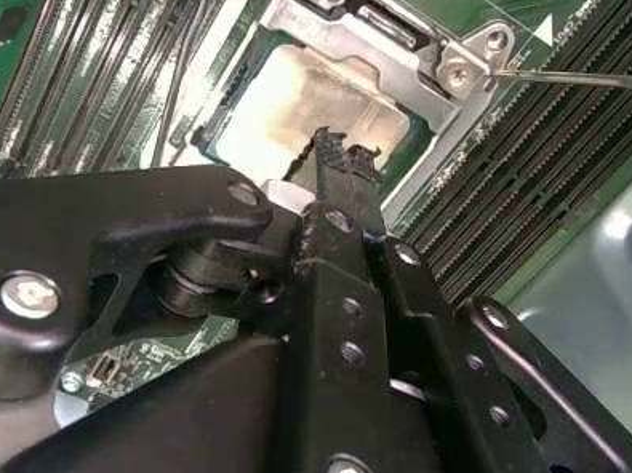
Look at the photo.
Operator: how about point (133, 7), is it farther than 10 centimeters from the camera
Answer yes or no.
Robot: yes
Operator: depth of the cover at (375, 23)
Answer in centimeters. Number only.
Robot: 15.9
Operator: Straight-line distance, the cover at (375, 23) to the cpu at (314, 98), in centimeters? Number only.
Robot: 2.5
